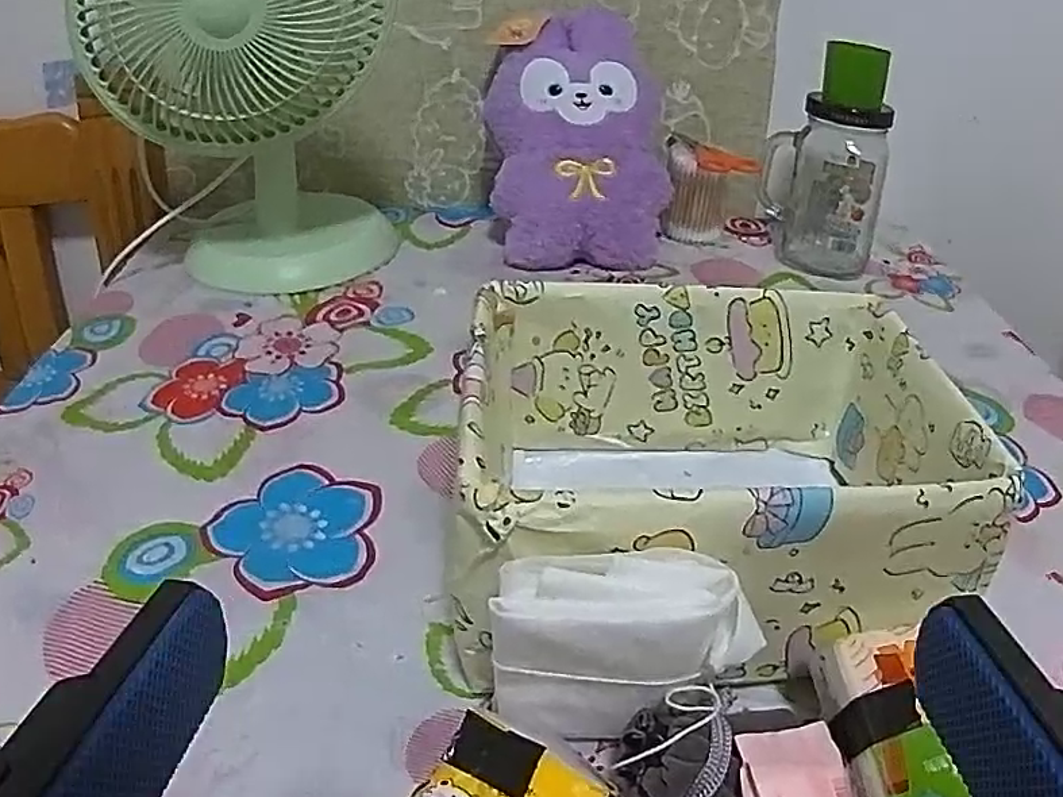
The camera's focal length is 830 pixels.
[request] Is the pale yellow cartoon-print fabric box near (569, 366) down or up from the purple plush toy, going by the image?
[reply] down
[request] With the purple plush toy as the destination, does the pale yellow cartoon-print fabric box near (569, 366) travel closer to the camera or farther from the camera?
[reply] farther
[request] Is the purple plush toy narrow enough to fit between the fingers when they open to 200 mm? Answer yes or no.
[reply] Yes
